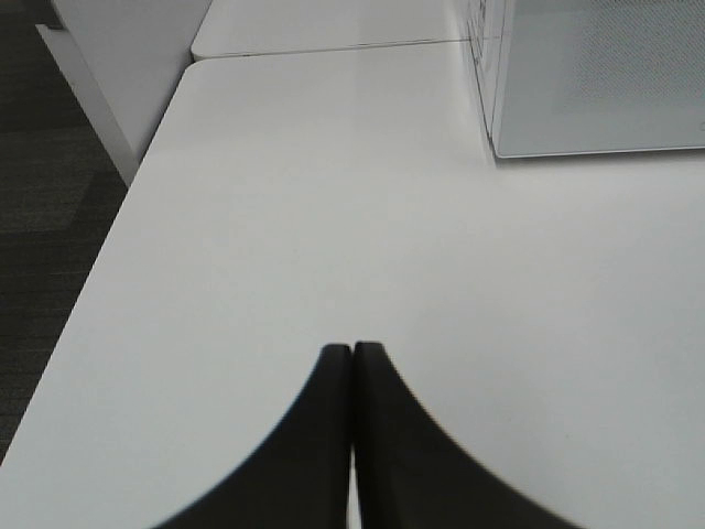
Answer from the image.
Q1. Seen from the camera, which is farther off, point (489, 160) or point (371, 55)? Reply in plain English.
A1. Point (371, 55), I'd say.

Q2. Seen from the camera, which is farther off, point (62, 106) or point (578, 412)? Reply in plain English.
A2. Point (62, 106), I'd say.

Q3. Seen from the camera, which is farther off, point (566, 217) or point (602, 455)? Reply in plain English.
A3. Point (566, 217), I'd say.

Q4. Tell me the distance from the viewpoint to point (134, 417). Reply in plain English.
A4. Approximately 39.1cm.

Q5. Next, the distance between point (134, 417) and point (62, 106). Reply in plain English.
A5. Looks like 218.3cm.

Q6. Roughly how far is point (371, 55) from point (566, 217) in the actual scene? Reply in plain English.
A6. 34.3cm

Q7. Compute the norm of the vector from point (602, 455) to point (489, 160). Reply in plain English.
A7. approx 28.9cm

